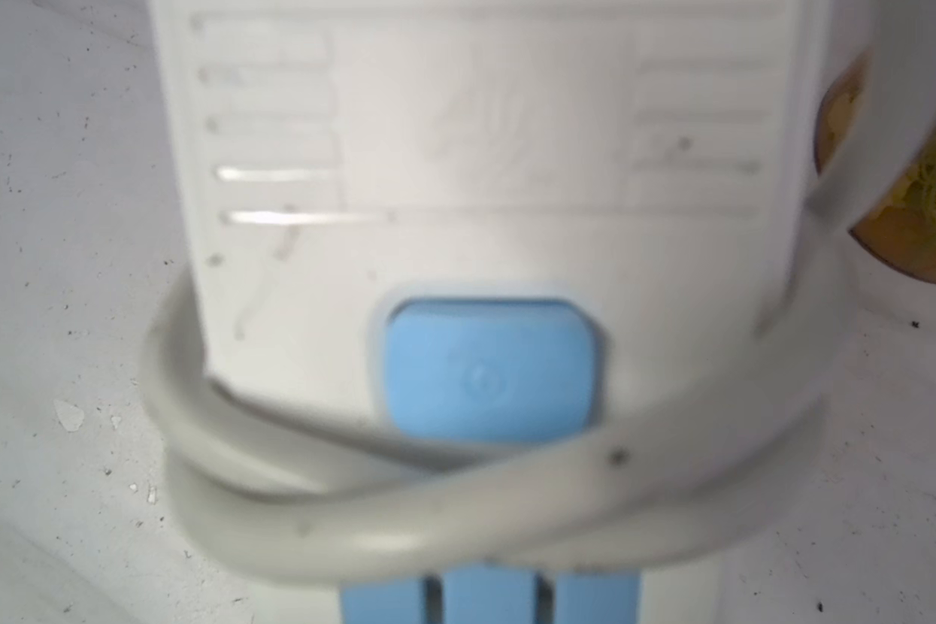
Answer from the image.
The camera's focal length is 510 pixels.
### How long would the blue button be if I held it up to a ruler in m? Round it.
~0.02 m

